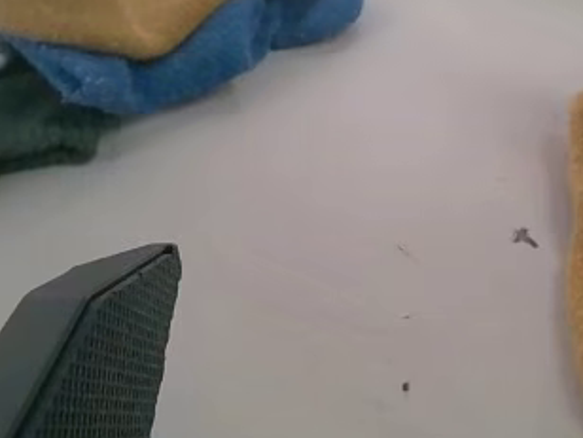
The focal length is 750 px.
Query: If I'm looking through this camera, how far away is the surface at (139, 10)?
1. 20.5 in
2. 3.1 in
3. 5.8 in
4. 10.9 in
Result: 4
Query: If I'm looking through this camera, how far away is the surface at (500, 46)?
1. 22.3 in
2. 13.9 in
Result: 2
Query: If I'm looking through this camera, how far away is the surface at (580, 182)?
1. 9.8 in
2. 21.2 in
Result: 1
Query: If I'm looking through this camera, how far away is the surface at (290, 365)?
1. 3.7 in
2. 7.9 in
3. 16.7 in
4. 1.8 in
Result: 2
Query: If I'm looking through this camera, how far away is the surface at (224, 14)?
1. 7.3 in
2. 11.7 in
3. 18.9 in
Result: 2
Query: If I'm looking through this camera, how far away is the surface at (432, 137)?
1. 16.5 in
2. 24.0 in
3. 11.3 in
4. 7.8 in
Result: 3
